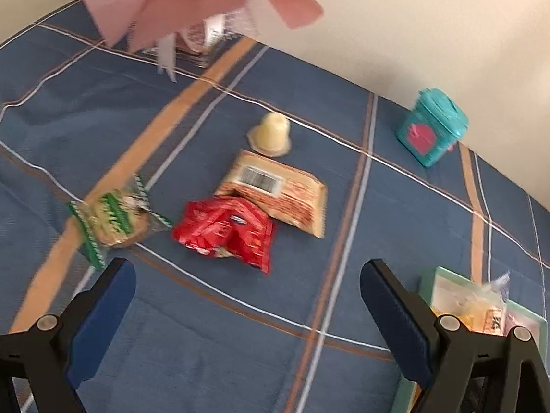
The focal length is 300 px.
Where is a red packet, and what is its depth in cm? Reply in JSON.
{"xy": [225, 230], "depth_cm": 22.3}
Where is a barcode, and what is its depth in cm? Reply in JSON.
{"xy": [260, 179], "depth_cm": 26.5}
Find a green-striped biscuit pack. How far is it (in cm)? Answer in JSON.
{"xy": [115, 220], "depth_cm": 22.4}
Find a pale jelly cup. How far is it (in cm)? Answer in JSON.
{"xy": [272, 134], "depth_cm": 31.0}
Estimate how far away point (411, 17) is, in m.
0.34
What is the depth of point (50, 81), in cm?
32.5
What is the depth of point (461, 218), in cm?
33.1
